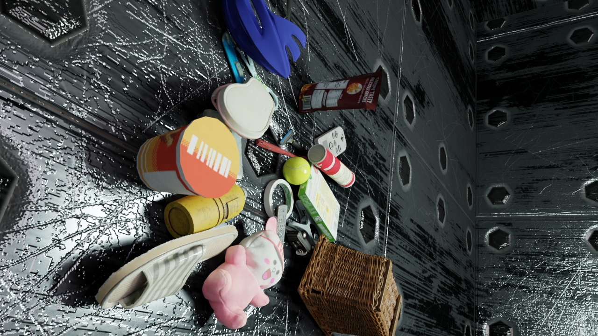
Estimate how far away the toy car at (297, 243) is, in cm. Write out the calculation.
Endpoints: (293, 230), (306, 255)
Physical size ≈ 6.7 cm
Size in the image = sqrt((306 - 293)^2 + (255 - 230)^2) = 28 px
Focal length ≈ 430 px
Distance from the camera = focal length * physical size / size in the image = 430 * 6.7 / 28 = 102.9 cm
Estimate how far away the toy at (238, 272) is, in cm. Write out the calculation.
Endpoints: (274, 216), (229, 328)
Physical size ≈ 23.2 cm
Size in the image = sqrt((274 - 229)^2 + (328 - 216)^2) = 121 px
Distance from the camera = focal length * physical size / size in the image = 430 * 23.2 / 121 = 82.4 cm
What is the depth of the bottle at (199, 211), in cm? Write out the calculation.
Endpoints: (164, 221), (245, 199)
Physical size ≈ 15.0 cm
Size in the image = sqrt((245 - 164)^2 + (221 - 199)^2) = 84 px
Distance from the camera = focal length * physical size / size in the image = 430 * 15.0 / 84 = 76.8 cm
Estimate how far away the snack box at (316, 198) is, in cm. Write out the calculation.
Endpoints: (311, 165), (334, 241)
Physical size ≈ 19.9 cm
Size in the image = sqrt((334 - 311)^2 + (241 - 165)^2) = 79 px
Distance from the camera = focal length * physical size / size in the image = 430 * 19.9 / 79 = 108.3 cm
